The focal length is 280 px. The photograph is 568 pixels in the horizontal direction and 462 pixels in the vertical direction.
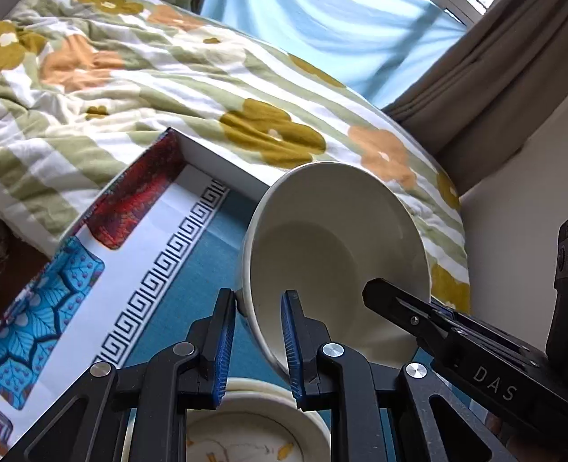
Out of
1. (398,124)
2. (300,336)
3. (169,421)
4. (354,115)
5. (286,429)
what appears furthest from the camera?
(398,124)

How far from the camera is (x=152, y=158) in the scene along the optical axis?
0.860ft

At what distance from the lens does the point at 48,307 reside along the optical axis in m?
0.172

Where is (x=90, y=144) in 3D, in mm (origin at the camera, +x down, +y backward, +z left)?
(-171, -424, 375)

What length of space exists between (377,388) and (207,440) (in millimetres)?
184

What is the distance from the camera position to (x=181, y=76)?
0.651 metres

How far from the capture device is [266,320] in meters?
0.134

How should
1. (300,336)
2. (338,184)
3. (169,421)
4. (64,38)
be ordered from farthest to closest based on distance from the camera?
(64,38)
(338,184)
(300,336)
(169,421)

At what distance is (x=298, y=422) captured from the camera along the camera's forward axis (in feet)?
0.637

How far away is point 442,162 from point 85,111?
1.474m

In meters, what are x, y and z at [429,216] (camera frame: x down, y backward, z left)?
(-0.048, -0.863, -0.503)

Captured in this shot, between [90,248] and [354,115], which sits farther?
[354,115]

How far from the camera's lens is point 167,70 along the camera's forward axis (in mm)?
650

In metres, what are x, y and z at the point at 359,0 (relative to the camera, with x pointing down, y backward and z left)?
(-1.042, -0.897, -0.377)

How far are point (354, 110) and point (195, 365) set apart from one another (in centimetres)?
100.5

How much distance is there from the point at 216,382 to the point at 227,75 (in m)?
0.869

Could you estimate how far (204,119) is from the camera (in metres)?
0.601

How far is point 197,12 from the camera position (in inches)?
42.28

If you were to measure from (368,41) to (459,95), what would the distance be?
496mm

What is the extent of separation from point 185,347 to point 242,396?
0.142 m

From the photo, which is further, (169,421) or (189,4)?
(189,4)

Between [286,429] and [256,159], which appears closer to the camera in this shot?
[286,429]

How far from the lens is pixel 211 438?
0.171 meters
